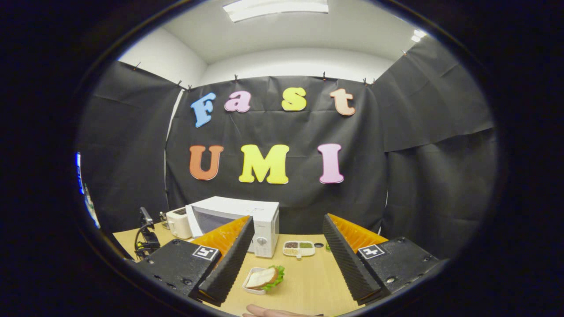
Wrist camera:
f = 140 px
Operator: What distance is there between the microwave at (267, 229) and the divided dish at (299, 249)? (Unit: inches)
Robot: 10.1
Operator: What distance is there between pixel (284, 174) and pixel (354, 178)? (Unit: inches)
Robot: 19.6
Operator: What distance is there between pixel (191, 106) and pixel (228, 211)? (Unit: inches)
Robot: 46.5
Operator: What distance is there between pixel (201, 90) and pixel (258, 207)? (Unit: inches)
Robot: 53.0
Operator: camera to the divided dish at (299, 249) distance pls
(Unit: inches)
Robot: 22.6
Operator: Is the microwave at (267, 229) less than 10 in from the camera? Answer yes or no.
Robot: No
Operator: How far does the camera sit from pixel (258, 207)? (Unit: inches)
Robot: 26.5
